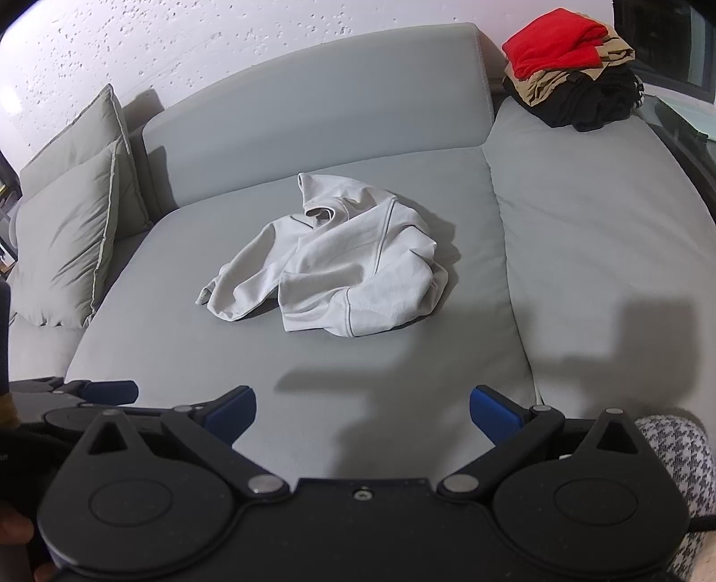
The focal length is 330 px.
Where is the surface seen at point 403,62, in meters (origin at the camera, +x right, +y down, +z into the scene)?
(0.075, -0.477, 0.498)

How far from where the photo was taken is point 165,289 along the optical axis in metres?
0.525

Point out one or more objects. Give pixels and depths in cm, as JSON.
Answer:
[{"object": "sofa", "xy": [574, 172], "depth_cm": 35.5}]

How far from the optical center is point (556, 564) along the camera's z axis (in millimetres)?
34

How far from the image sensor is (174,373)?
403 millimetres

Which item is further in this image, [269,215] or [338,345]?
[269,215]

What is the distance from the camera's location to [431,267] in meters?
0.376

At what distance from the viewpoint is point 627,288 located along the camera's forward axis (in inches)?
10.01

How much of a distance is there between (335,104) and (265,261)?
356mm

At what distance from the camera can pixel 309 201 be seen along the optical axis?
467 mm

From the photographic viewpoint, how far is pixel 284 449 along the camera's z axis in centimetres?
30.9

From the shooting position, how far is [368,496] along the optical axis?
56mm

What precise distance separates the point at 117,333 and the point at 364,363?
482mm

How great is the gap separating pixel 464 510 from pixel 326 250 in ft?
1.224

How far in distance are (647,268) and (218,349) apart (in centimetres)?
50.7

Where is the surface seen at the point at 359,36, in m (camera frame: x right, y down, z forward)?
(-0.008, -0.554, 0.497)

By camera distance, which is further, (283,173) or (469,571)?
(283,173)

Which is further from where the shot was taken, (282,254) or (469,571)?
(282,254)
